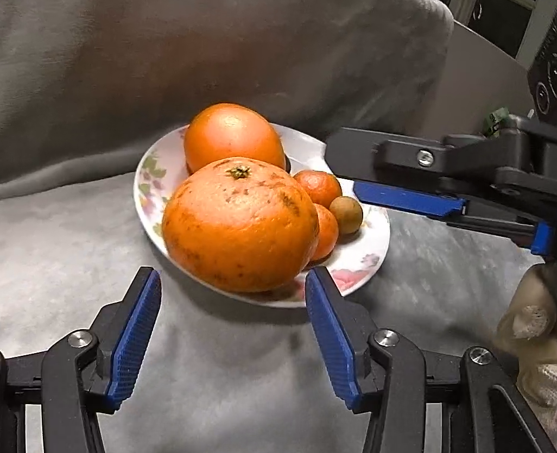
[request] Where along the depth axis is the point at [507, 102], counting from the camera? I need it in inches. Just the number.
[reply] 24.8
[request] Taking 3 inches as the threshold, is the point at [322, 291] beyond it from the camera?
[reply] Yes
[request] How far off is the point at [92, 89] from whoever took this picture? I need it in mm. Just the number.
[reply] 180
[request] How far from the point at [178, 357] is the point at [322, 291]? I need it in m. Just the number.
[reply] 0.093
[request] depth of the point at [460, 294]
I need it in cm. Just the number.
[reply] 24.3
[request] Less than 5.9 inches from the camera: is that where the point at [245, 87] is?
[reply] No
